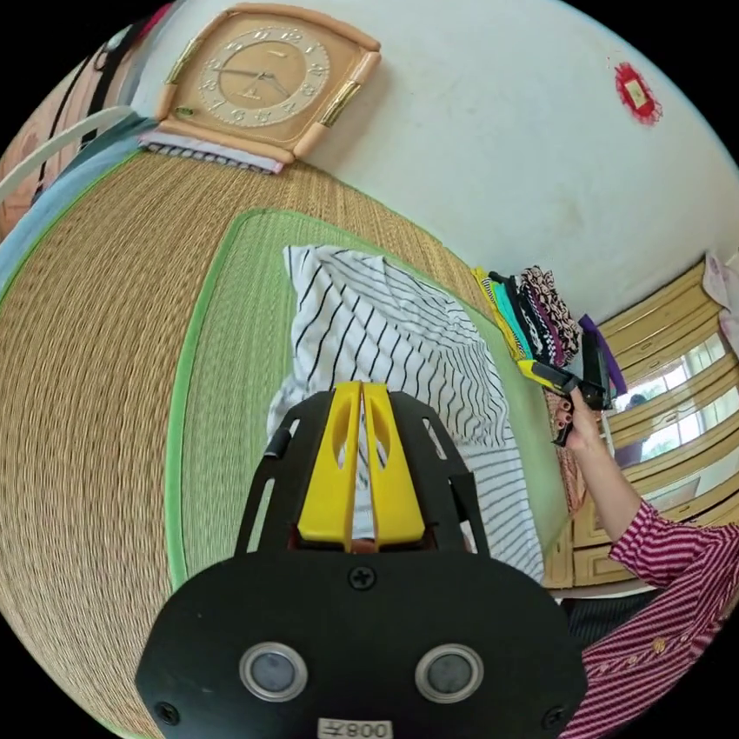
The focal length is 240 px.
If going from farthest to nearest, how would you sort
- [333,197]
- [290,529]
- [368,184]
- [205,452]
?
1. [368,184]
2. [333,197]
3. [205,452]
4. [290,529]

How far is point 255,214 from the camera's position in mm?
332

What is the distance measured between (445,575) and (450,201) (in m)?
0.876

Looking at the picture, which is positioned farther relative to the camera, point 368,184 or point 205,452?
point 368,184

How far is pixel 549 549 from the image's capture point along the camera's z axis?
0.466 meters

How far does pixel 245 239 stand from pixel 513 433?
701 millimetres

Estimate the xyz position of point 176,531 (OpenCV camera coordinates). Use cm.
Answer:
(-15.3, 12.4, 12.8)

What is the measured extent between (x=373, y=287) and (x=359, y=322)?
0.096m

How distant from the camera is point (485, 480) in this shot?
391mm

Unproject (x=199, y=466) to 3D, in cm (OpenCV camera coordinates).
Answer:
(-14.3, 7.8, 16.4)

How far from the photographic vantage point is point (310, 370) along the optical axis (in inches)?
10.16

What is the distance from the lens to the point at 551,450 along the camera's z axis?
746 millimetres

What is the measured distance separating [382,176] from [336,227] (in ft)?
0.996

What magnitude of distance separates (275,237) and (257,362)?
221mm

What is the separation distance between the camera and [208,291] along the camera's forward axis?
23.6 cm

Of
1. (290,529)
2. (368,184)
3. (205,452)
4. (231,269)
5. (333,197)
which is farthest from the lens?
(368,184)

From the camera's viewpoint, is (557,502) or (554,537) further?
(557,502)

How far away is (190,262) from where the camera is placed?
0.771ft

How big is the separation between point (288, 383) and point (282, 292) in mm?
133

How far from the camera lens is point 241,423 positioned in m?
0.205

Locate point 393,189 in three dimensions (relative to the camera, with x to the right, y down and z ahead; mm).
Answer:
(72, -527, 608)

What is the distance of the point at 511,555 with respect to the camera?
0.348m
